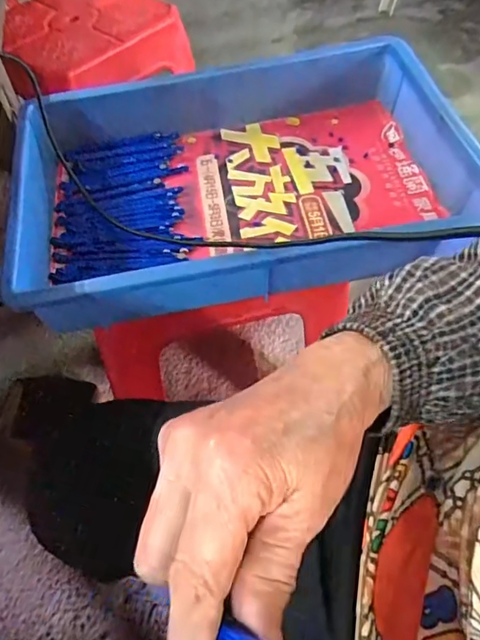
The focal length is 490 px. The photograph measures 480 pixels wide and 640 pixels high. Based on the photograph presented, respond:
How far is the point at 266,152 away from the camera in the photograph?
0.58 m

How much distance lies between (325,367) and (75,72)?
768 millimetres

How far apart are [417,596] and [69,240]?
437 millimetres

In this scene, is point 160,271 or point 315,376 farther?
point 160,271

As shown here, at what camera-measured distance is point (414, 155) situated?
0.55 m

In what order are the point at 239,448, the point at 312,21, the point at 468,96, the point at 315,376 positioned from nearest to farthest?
the point at 239,448
the point at 315,376
the point at 468,96
the point at 312,21

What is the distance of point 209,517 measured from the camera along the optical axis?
0.517ft

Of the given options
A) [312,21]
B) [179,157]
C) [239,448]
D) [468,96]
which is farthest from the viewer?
[312,21]

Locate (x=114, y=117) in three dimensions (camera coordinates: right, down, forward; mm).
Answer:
(-150, -241, 572)

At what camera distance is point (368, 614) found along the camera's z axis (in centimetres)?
26.7

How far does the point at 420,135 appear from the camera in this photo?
0.54 m

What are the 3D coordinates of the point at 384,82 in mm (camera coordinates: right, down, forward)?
(168, -277, 579)

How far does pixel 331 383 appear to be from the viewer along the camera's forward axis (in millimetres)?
204

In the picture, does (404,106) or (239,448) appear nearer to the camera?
(239,448)

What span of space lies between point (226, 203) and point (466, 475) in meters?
0.37

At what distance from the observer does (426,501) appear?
0.27 m

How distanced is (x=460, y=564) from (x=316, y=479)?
0.320 ft

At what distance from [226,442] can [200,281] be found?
254mm

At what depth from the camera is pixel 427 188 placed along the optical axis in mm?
536

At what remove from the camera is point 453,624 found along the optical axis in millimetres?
211

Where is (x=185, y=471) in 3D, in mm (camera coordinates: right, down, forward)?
(-19, 54, 174)

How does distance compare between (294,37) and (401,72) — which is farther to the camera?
(294,37)

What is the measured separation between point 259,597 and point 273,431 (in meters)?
0.05
